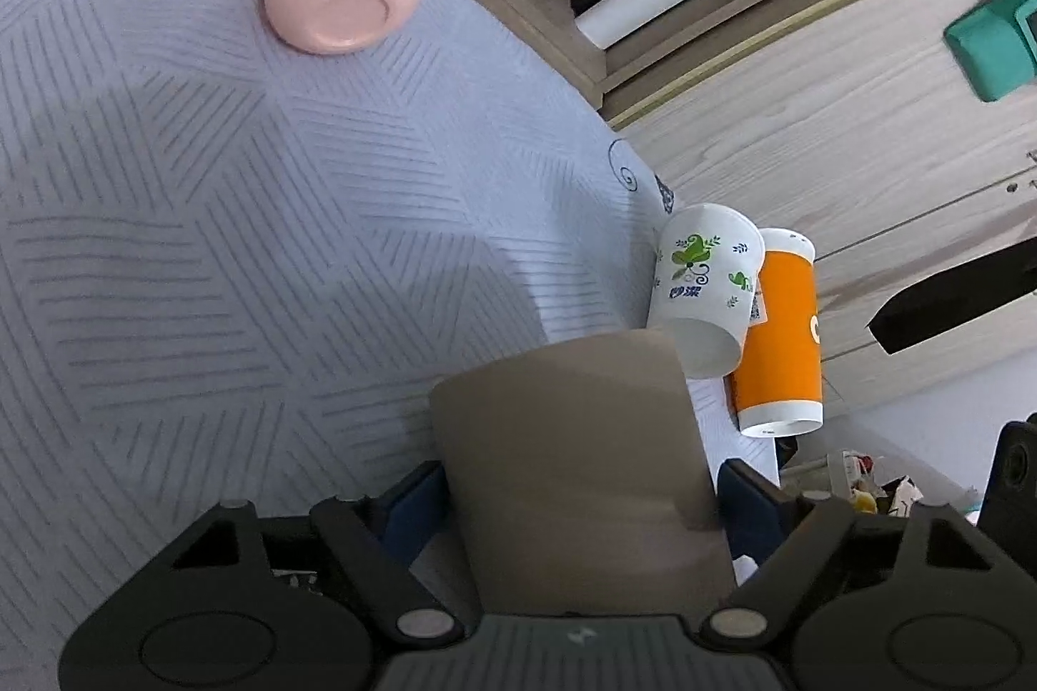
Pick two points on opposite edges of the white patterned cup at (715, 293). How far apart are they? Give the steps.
True size ≈ 5.4 cm
Edges: (654, 280), (752, 302)
Apparent size = √((752 - 654)² + (302 - 280)²) = 100 px
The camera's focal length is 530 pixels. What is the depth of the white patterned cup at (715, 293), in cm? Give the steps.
Distance from the camera = focal length · true size / apparent size = 530 · 5.4 / 100 = 28.6 cm
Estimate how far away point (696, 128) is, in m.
0.588
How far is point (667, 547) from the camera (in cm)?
12.1
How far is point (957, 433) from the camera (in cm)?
115.1
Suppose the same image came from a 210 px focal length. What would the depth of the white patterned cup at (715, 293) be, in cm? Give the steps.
Distance from the camera = focal length · true size / apparent size = 210 · 5.4 / 100 = 11.3 cm
